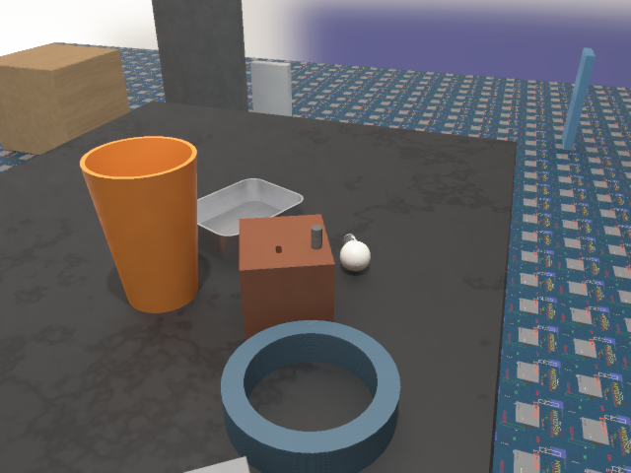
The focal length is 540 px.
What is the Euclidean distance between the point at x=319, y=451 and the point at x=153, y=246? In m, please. 0.177 meters
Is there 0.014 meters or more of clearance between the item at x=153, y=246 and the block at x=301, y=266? yes
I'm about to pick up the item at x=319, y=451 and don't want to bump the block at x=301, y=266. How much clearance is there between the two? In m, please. 0.014 meters
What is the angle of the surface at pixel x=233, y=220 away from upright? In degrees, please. 90°
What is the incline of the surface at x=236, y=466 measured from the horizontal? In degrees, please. 0°
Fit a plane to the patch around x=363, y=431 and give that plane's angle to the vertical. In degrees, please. 90°
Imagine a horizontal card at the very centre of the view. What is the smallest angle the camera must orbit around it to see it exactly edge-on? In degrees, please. 30°
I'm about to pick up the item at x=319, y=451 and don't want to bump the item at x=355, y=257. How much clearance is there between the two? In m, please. 0.087 meters
